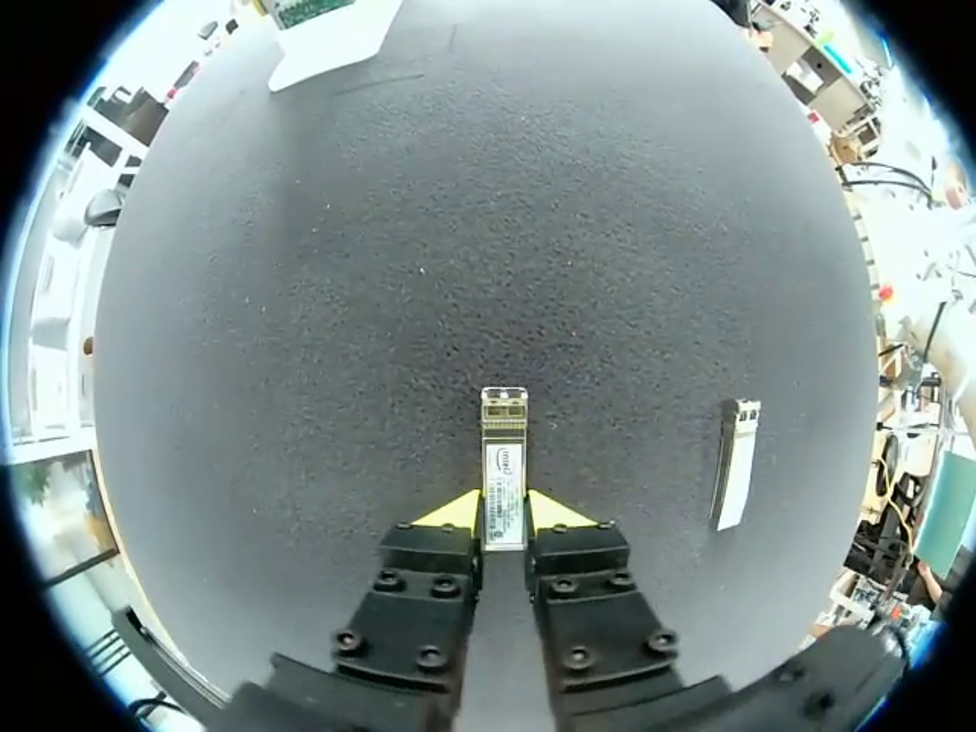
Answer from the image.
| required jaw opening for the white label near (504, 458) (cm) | 1.3 |
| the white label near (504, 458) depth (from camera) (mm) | 103 |
